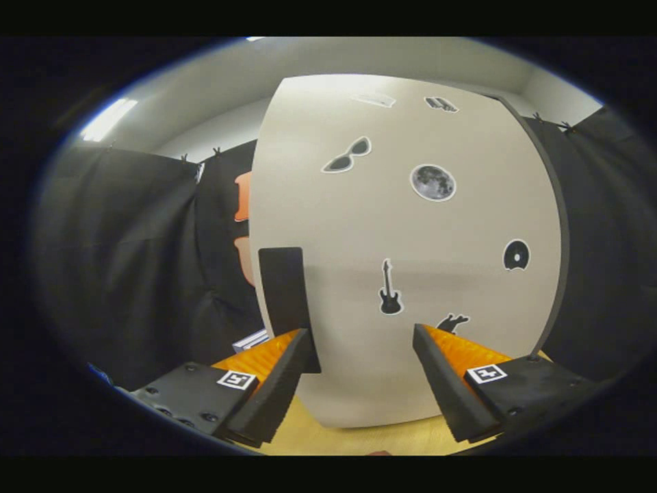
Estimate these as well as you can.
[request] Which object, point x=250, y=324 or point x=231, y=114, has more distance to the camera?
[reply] Point x=231, y=114.
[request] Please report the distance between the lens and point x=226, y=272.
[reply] About 1057 millimeters.
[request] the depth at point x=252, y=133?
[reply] About 1532 millimeters.
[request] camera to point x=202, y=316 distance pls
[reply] About 997 millimeters.
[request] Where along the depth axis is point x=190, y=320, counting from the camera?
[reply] About 961 millimeters.
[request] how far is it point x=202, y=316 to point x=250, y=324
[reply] About 279 millimeters.
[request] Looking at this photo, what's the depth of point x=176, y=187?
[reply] About 1060 millimeters.
